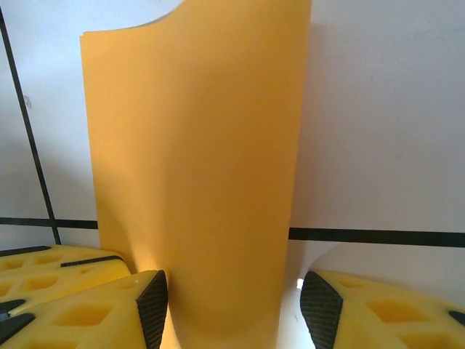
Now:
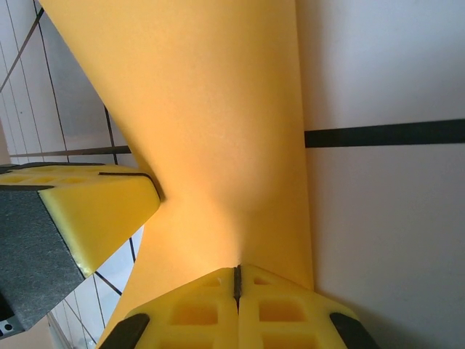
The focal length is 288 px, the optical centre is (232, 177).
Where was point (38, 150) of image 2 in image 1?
out of view
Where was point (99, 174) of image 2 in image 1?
[61, 265]
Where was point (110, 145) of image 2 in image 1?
[46, 217]
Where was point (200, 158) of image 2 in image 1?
[200, 244]
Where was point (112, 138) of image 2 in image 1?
[51, 210]
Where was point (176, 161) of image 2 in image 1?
[166, 245]
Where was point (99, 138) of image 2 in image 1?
[26, 208]
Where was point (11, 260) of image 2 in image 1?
out of view
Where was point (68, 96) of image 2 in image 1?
out of view
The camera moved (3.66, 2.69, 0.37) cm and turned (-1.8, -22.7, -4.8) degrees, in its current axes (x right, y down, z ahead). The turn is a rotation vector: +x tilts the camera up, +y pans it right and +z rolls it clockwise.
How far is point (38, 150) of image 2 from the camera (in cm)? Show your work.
Match in image 1: out of view, so can't triangulate
Depth ~ 31.2 cm
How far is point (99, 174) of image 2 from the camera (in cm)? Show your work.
Match in image 1: (61, 265)
Lens distortion: small
Without the rotation = (61, 265) rotated by (1.8, 22.7, 4.8) degrees = (187, 236)
Disparity in x = 187 - 99 = 88 px
Pixels from centre = 187 - 232 = -45 px
Depth = (focal length * move right - pixels from centre * move ahead) / disparity = (288 * 3.66 - (-45) * 0.37) / 88 = (1054.08 - (-16.65)) / 88 = 1070.73 / 88 = 12.2 cm
